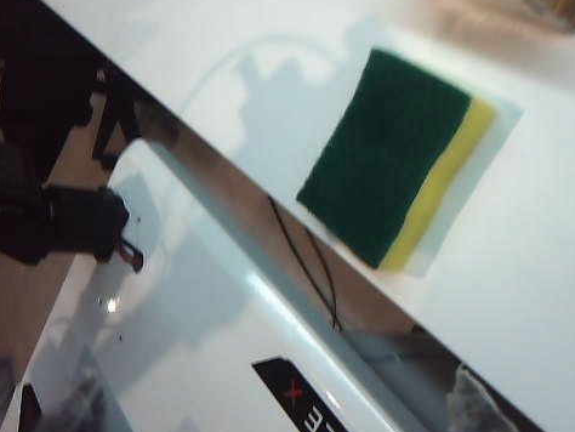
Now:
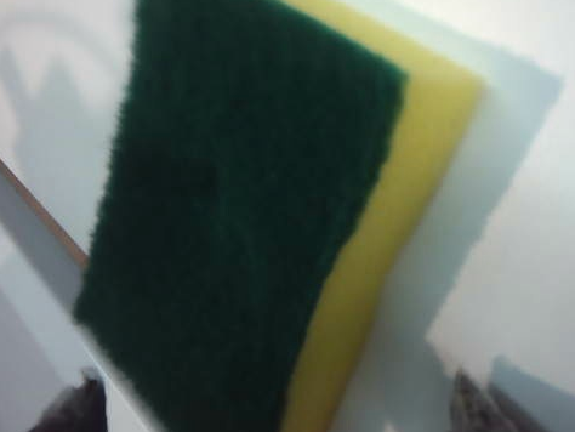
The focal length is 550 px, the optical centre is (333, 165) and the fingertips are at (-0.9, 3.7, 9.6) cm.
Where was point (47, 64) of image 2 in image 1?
[281, 64]
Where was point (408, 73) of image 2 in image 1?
[472, 97]
